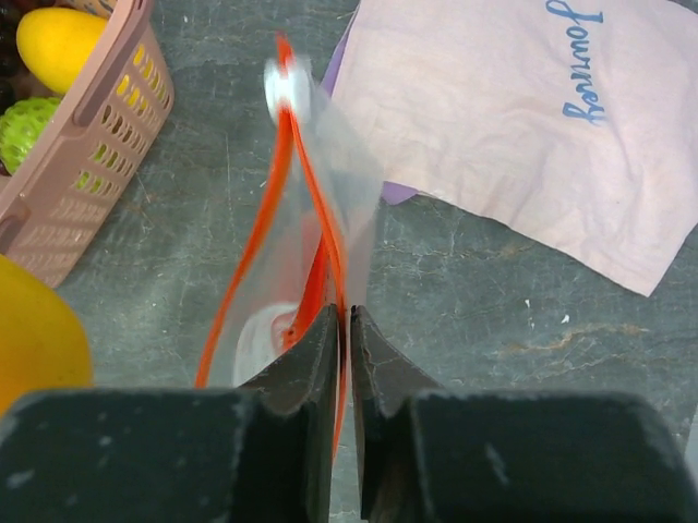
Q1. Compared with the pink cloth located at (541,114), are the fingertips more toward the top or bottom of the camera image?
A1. bottom

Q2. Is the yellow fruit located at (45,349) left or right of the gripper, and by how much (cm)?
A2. left 7.3

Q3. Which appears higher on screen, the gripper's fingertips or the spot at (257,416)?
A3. the gripper's fingertips

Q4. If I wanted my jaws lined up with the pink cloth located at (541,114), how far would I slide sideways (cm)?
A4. right 19.2

